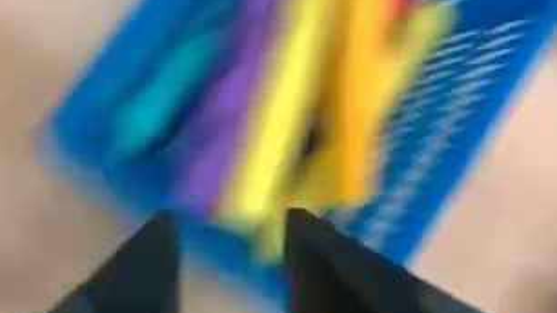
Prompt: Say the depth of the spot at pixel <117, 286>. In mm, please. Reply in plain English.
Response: From the viewpoint of this photo, the spot at pixel <117, 286> is 72mm away.

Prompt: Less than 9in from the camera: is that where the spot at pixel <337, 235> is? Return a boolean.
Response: True

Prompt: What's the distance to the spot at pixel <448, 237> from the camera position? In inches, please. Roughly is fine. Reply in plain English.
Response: The spot at pixel <448, 237> lies at roughly 10in from the camera.

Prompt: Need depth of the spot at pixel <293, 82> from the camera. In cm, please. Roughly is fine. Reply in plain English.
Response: In camera coordinates, the spot at pixel <293, 82> has a depth of 21cm.

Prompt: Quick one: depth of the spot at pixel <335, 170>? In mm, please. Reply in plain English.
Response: Along the camera's viewing axis, the spot at pixel <335, 170> is 217mm out.

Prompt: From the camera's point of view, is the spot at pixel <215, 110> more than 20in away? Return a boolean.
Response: False

